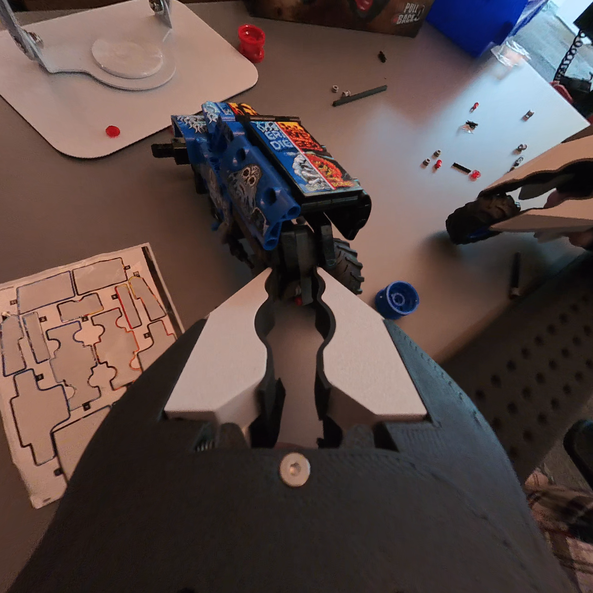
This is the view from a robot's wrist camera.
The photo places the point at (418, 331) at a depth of 0.227 m.
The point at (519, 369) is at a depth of 0.211 m.
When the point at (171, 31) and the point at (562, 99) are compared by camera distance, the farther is the point at (562, 99).
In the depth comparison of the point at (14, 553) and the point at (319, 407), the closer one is the point at (319, 407).
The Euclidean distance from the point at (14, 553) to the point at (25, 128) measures 0.302 m.
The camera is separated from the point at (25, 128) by 0.211 m.
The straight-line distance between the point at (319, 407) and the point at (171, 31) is 0.417 m.
